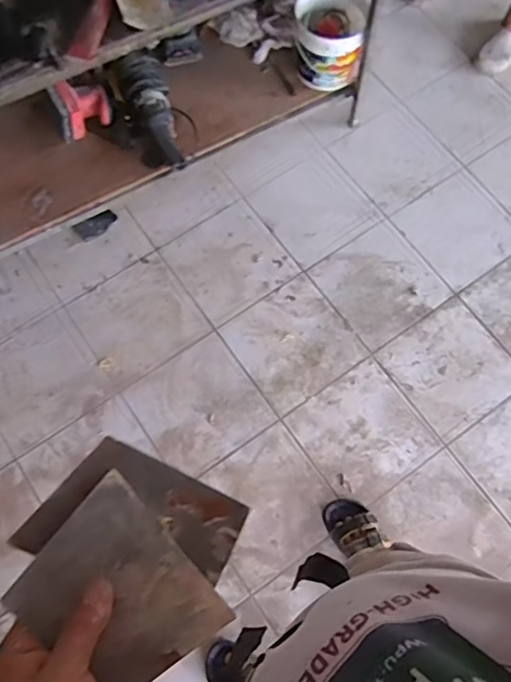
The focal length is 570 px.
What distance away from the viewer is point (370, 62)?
170.0 centimetres

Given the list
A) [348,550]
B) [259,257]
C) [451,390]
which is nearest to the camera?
[348,550]

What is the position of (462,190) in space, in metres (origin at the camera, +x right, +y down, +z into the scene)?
(0.591, -0.430, 1.628)

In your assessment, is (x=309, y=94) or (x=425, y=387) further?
(x=309, y=94)

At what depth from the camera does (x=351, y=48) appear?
145.7cm

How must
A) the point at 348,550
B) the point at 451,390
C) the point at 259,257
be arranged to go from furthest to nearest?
the point at 259,257 → the point at 451,390 → the point at 348,550

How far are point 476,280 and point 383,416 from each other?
0.463 m

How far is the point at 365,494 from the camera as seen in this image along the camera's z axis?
1368 mm

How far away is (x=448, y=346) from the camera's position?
1.473m

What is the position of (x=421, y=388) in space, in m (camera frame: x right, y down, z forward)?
(0.420, 0.121, 1.442)

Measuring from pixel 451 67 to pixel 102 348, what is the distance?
133.7 centimetres

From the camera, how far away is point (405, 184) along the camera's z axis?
163.7 cm

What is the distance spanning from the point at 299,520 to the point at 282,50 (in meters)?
1.267

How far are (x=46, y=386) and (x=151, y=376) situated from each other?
270mm

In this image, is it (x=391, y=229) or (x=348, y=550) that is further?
(x=391, y=229)

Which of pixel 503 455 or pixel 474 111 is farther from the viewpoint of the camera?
pixel 474 111

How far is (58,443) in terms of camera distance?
4.655ft

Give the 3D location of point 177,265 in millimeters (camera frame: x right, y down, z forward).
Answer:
(-213, -207, 1573)

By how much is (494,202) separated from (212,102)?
33.07 inches

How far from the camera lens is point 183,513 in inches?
15.49

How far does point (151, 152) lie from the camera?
1507 mm

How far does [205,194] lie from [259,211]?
160mm

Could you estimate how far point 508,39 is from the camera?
1692 mm
